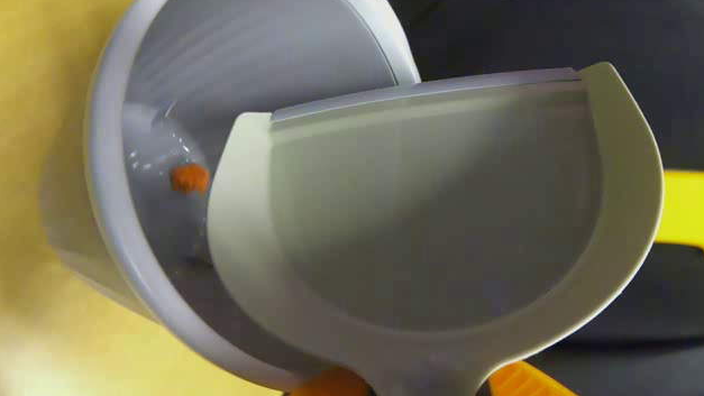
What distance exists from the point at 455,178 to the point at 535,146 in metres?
0.038

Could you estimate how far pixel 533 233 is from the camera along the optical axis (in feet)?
0.422

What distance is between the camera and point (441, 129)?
150mm

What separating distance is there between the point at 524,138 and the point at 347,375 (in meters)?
0.128

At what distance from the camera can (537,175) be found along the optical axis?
0.133 metres

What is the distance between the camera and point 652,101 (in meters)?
0.318

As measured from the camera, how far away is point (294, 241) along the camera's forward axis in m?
0.163

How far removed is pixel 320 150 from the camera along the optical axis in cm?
16.8

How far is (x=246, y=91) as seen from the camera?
0.627 feet

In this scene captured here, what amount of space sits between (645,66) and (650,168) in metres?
0.357

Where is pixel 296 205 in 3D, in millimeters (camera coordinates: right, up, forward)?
(-26, -4, 167)

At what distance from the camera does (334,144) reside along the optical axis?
166mm

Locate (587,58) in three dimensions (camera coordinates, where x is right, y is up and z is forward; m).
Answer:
(0.278, 0.197, 0.337)

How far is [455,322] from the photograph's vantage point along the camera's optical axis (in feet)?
0.426

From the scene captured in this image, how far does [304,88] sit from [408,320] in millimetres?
142

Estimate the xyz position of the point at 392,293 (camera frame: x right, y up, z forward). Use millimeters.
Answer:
(15, -45, 142)

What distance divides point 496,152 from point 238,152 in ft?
0.388

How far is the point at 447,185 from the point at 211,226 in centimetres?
9.9
